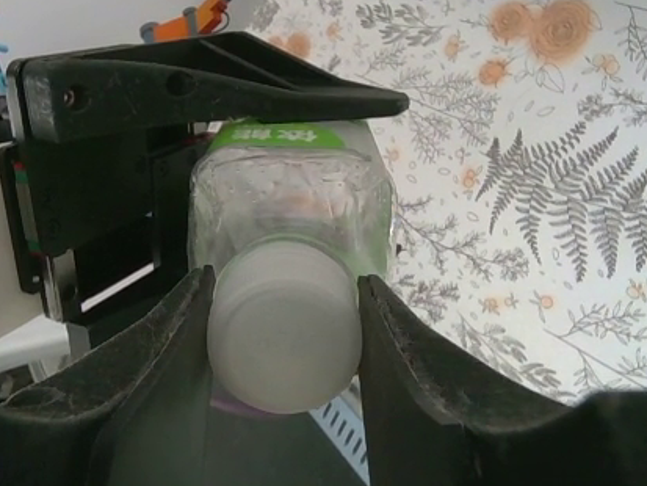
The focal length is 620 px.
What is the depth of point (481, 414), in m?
0.066
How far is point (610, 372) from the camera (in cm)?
38.3
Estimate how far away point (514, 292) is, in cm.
43.5
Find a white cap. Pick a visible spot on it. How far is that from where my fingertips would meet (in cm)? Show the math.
Where the fingertips would meet: pixel (287, 282), depth ≈ 14.9 cm
White cap: pixel (285, 322), depth ≈ 12.4 cm
Forward = object depth - fingertip depth = 12.4 - 14.9 = -2.5 cm
Right of the fingertips ≈ 0.0 cm
Down from the fingertips ≈ 0.5 cm
Straight-line distance = √(forward² + right² + down²) = √((-2.5)² + 0.0² + 0.5²) = 2.5 cm
